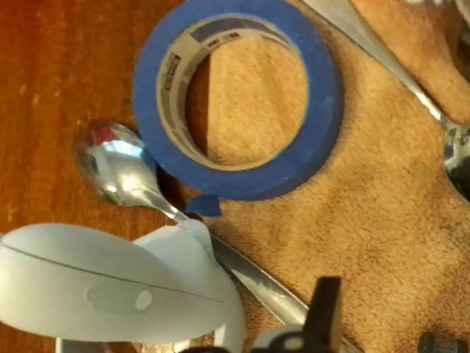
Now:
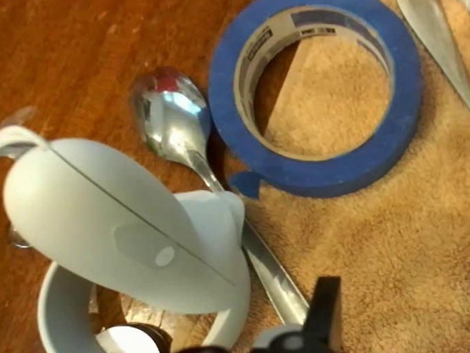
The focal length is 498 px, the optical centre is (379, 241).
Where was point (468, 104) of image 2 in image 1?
[385, 64]
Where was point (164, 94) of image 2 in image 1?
[104, 145]
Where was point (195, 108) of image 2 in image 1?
[137, 150]
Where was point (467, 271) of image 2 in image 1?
[431, 222]
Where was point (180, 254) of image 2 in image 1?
[158, 293]
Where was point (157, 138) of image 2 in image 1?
[112, 188]
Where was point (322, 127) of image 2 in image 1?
[257, 130]
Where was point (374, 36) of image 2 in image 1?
[273, 30]
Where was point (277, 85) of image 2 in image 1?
[203, 103]
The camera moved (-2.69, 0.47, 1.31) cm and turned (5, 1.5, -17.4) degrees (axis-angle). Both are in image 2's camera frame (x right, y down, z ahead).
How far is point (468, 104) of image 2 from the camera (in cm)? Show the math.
Match in image 1: (385, 64)
Lens distortion: small
Without the rotation = (385, 64) rotated by (-5, -1.5, 17.4) degrees = (417, 119)
Parallax in x = 417 - 468 = -51 px
Pixels from centre = 417 - 379 = 38 px
Depth = (focal length * move right - pixels from centre * move ahead) / parallax = (498 * (-2.69) - 38 * 1.31) / (-51) = (-1339.62 - 49.78) / (-51) = -1389.4 / (-51) = 27.2 cm
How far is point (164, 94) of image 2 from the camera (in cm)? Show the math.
Match in image 1: (104, 145)
Lens distortion: small
Without the rotation = (104, 145) rotated by (-5, -1.5, 17.4) degrees = (127, 109)
Parallax in x = 127 - 164 = -37 px
Pixels from centre = 127 - 379 = -252 px
Depth = (focal length * move right - pixels from centre * move ahead) / parallax = (498 * (-2.69) - (-252) * 1.31) / (-37) = (-1339.62 - (-330.12)) / (-37) = -1009.5 / (-37) = 27.3 cm
